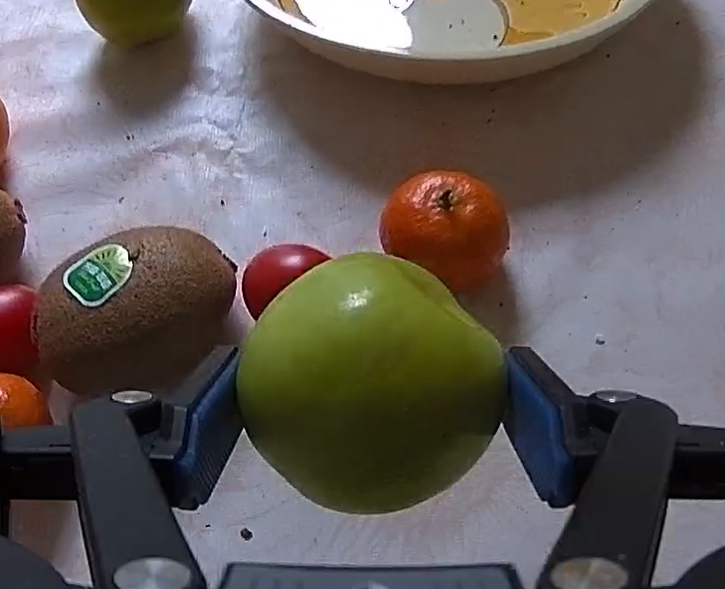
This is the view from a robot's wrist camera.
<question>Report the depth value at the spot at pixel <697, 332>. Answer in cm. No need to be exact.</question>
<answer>It's 22 centimetres away.</answer>
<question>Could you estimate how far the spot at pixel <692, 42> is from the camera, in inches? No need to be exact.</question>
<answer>I'd say 11 inches.</answer>
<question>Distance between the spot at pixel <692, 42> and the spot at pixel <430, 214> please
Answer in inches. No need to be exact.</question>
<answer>Just about 6 inches.</answer>
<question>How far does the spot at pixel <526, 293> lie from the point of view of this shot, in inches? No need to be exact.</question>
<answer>Maybe 9 inches.</answer>
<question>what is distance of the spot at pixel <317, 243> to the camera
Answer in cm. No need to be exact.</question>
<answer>Close to 25 centimetres.</answer>
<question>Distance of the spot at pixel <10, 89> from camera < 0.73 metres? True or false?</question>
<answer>true</answer>
